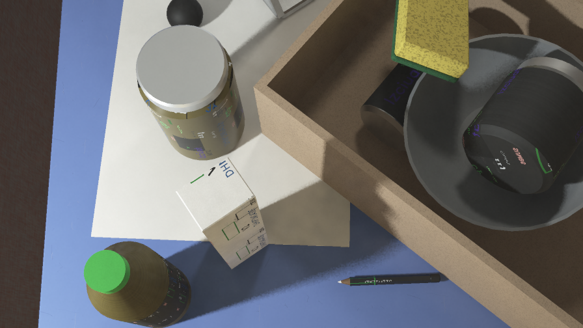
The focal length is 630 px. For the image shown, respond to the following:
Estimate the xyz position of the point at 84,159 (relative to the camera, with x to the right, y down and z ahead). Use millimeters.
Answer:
(-220, -4, 670)

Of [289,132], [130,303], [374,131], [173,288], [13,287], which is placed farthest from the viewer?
[13,287]

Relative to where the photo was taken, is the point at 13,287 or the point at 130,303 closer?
the point at 130,303

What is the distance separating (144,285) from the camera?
0.48 m

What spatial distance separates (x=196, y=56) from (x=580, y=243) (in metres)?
0.42

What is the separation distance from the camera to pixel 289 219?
2.116ft

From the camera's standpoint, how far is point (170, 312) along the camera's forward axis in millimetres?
565

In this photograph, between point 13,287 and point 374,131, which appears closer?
point 374,131

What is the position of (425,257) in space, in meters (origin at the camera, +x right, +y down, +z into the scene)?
(0.132, 0.091, 0.619)

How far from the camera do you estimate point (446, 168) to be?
60.8 cm

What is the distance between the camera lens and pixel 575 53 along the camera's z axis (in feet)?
2.08

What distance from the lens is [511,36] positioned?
58.8 centimetres

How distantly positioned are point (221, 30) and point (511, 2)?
1.016 feet

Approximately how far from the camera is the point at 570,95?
0.53 m

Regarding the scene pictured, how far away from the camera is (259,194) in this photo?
25.72 inches

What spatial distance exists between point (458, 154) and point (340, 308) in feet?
0.62

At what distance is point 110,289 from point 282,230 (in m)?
0.23

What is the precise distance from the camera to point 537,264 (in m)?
0.62

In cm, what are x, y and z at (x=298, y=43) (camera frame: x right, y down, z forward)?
(0.7, -10.9, 57.1)

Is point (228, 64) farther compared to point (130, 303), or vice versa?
point (228, 64)

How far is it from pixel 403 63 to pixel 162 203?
282 mm

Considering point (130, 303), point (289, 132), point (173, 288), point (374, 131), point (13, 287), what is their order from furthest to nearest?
point (13, 287) > point (374, 131) > point (289, 132) > point (173, 288) > point (130, 303)

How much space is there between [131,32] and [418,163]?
1.167ft
